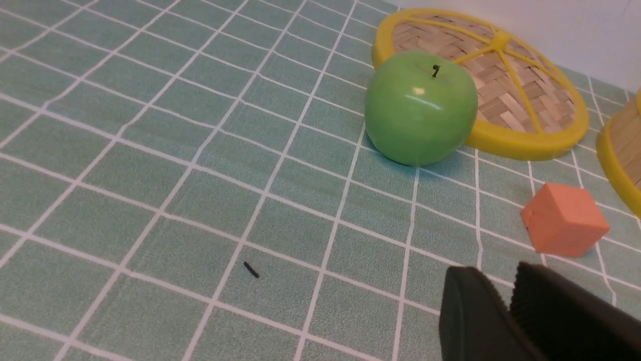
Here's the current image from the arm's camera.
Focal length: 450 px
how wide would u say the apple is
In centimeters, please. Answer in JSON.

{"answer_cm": 7.6}

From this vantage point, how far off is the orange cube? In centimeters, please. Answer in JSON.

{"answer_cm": 29.3}

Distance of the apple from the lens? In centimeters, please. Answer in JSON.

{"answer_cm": 29.0}

